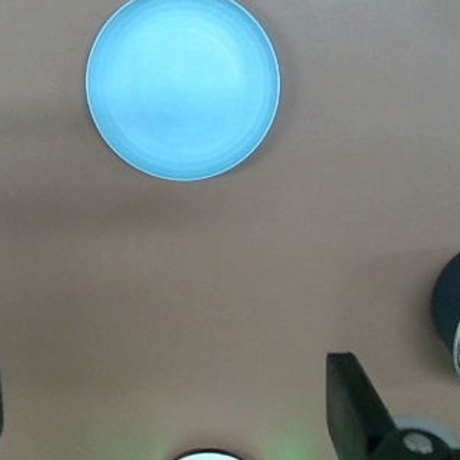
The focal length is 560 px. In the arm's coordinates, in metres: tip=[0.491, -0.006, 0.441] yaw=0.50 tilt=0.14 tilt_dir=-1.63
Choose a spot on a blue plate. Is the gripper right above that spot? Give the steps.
Blue plate: pixel (185, 83)
Spot straight below the gripper: (219, 119)
Error right in the image: about -0.036 m
Error up in the image: about 0.038 m
Image right, in the arm's axes = (cos(yaw), sin(yaw)) = (cos(0.50), sin(0.50)) = (0.878, 0.479)
Image up, in the arm's axes = (-sin(yaw), cos(yaw)) = (-0.479, 0.878)
Move = error right * image right + error up * image up = -0.036 * (0.878, 0.479) + 0.038 * (-0.479, 0.878) = (-0.050, 0.016) m
Goal = tip + move = (0.491, -0.006) + (-0.050, 0.016) = (0.441, 0.010) m
Distance to move = sqrt((-0.050)^2 + 0.016^2) = 0.052 m
Lined up (within 0.02 m)? 0.052 >= 0.02, so no
